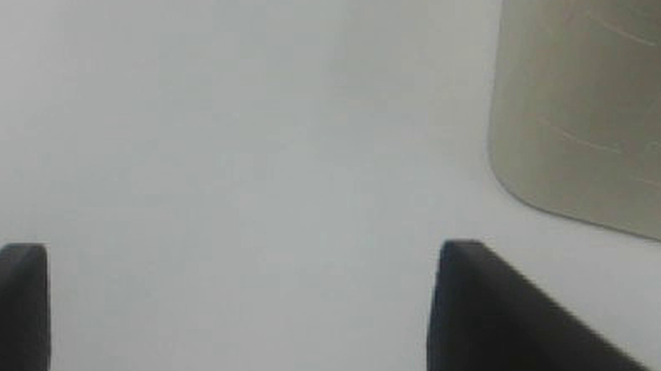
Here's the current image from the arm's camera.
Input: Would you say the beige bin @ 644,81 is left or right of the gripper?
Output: right
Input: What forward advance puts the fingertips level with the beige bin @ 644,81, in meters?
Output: 0.194
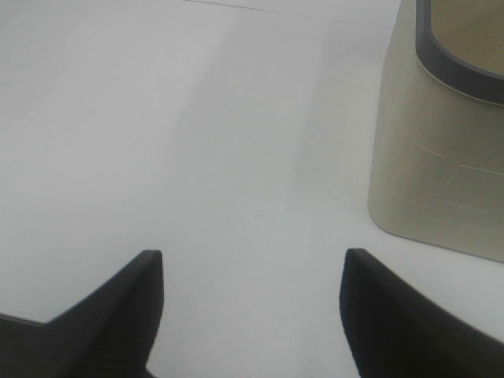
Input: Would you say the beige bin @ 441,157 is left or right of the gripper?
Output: right
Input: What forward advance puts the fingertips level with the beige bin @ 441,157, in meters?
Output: 0.187
